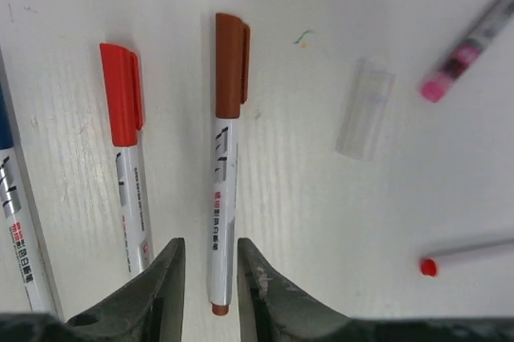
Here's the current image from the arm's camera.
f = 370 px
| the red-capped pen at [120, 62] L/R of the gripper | Left. |
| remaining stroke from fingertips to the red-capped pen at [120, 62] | 0.06 m. |
